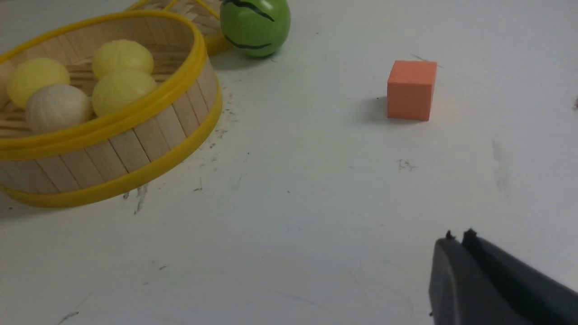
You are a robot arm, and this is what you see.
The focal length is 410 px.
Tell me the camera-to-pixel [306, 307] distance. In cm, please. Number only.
23.9

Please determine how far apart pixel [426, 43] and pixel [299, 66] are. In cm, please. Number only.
13.3

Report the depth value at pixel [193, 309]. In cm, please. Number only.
25.0

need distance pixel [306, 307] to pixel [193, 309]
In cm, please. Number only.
7.0

